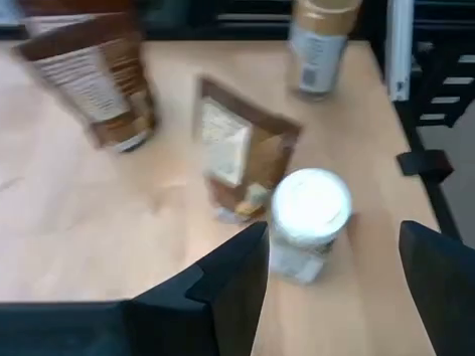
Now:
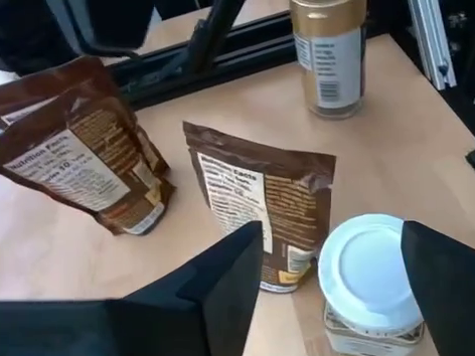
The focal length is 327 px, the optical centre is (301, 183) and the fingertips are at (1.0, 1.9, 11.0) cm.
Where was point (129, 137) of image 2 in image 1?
[139, 67]
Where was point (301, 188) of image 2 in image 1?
[274, 143]
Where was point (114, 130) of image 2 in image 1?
[129, 58]
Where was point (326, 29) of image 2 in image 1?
[320, 28]
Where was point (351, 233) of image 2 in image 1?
[302, 179]
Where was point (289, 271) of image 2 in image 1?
[248, 202]
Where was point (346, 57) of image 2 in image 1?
[328, 54]
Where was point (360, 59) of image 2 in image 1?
[338, 59]
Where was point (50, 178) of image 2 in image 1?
[67, 82]
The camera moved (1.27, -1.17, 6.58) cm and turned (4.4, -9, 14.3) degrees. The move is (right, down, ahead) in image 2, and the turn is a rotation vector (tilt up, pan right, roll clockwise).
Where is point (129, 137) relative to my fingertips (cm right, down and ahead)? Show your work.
Match in image 1: (139, 67)
Lens distortion: small
Corrected for the turn = (139, 67) rotated by (-4.4, 9, -14.3) degrees = (183, 134)
Disparity in x = 183 − 129 = 54 px
Pixels from centre = 183 − 301 = -118 px
Depth = (focal length × move right − pixels from centre × move ahead) ÷ disparity = (327 × 1.27 − (-118) × 6.58) ÷ 54 = (415.29 − (-776.44)) ÷ 54 = 1191.73 ÷ 54 = 22.1 cm
Right of the camera = (x − centre x) × depth ÷ focal length = (129 − 301) × 22.1 ÷ 327 = -11.6 cm
Down from the camera = (y − centre y) × depth ÷ focal length = (137 − 183) × 22.1 ÷ 327 = -3.1 cm
Offset = (right, down, depth) − fingertips = (-11.6, -3.1, 22.1) − (1.0, 1.9, 11.0) = (-12.6, -5.0, 11.1) cm
Between the fingers? no
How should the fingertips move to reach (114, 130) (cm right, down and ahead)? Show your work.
Match in image 1: (129, 58)
Lens distortion: small
Corrected for the turn = (129, 58) rotated by (-4.4, 9, -14.3) degrees = (173, 129)
Disparity in x = 173 − 114 = 59 px
Pixels from centre = 173 − 301 = -128 px
Depth = (focal length × move right − pixels from centre × move ahead) ÷ disparity = (327 × 1.27 − (-128) × 6.58) ÷ 59 = (415.29 − (-842.24)) ÷ 59 = 1257.53 ÷ 59 = 21.3 cm
Right of the camera ≈ -12.3 cm
Down from the camera ≈ -3.5 cm
Offset = (right, down, depth) − fingertips = (-12.3, -3.5, 21.3) − (1.0, 1.9, 11.0) = (-13.3, -5.4, 10.3) cm
Between the fingers? no
